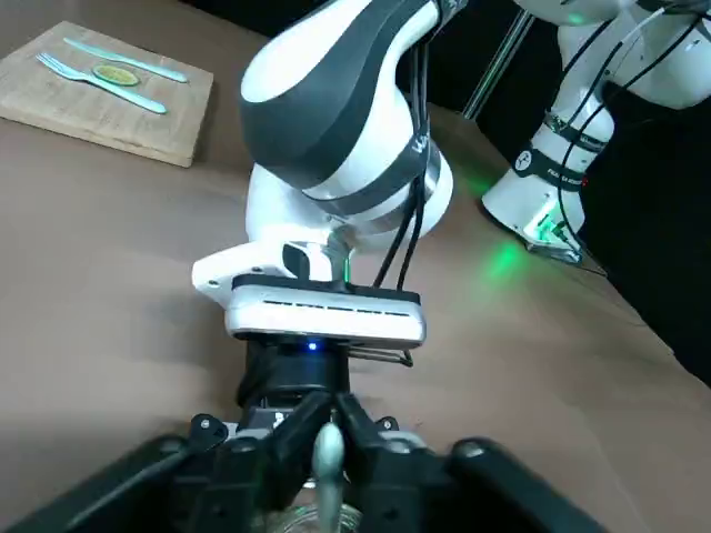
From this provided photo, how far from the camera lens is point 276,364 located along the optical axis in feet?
0.813

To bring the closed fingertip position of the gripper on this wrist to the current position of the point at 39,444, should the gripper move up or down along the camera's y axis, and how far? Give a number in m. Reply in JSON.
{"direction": "down", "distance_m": 0.055}

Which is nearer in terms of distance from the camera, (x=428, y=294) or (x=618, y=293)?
(x=428, y=294)

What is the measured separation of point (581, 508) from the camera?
38.7cm

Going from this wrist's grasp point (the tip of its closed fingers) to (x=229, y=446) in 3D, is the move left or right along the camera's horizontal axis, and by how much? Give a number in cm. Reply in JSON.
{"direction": "left", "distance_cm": 2.3}

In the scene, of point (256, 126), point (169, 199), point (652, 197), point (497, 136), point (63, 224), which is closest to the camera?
point (256, 126)

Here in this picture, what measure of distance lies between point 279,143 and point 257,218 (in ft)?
0.303

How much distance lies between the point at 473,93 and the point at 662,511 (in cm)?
118.0

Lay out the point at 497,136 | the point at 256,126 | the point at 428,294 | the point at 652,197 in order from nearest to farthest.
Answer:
the point at 256,126 < the point at 428,294 < the point at 652,197 < the point at 497,136

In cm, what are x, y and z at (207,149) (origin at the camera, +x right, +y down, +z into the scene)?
(-20.8, -17.1, 59.4)

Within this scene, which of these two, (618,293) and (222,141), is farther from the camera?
(618,293)

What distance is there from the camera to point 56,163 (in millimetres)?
453

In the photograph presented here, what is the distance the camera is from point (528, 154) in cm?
74.9

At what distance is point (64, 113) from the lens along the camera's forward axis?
49.3 cm

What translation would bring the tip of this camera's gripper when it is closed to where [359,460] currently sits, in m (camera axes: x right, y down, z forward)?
(0.009, -0.003, -0.047)

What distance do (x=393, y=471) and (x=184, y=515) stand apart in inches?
1.86

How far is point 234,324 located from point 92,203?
0.995 feet

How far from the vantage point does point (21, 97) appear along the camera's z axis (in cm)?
48.3

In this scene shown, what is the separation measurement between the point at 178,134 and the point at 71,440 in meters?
0.408

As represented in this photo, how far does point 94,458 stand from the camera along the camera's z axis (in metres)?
0.268

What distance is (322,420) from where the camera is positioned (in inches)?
5.47

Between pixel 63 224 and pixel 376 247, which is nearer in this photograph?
pixel 376 247

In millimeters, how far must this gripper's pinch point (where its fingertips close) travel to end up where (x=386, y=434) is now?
35

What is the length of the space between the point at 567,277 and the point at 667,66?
1.117 ft

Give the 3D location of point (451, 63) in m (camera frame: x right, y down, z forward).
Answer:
(0.273, -0.605, 1.241)

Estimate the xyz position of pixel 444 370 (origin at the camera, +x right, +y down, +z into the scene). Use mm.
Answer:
(92, 103, 453)

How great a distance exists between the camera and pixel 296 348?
0.250m
